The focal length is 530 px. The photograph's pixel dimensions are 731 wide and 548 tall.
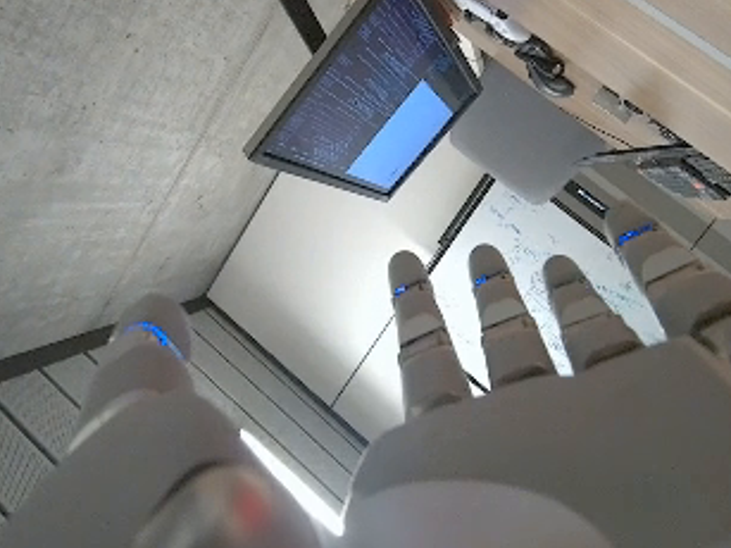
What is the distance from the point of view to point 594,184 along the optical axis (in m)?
2.073

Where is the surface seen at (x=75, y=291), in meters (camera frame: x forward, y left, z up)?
(1.913, 1.017, -0.053)

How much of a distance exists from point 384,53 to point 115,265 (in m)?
1.518

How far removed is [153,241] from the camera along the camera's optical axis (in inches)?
84.10

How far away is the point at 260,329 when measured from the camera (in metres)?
2.812

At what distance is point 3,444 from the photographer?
1608mm

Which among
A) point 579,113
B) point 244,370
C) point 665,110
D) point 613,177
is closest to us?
point 665,110

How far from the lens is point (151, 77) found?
1.568 meters

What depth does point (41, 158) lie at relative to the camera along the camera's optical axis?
56.16 inches

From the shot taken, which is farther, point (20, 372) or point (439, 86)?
point (20, 372)

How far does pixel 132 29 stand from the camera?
4.582 feet

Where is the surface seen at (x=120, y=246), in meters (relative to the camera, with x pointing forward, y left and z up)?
(1.970, 0.891, 0.097)

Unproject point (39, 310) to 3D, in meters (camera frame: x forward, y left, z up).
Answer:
(1.817, 1.080, -0.108)

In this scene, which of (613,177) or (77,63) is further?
(613,177)

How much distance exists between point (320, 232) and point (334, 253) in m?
0.125

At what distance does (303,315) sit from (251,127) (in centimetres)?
94.3

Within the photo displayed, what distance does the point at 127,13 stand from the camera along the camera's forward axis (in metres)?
1.351

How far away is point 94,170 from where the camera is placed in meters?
1.621

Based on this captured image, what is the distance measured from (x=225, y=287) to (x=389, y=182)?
1721mm

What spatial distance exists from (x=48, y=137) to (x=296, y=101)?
92.0 centimetres

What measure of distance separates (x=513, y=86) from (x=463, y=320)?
96.1 centimetres

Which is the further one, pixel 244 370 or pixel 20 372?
pixel 244 370

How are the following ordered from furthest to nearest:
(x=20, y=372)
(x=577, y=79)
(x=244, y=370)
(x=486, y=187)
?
(x=244, y=370) > (x=486, y=187) > (x=20, y=372) > (x=577, y=79)
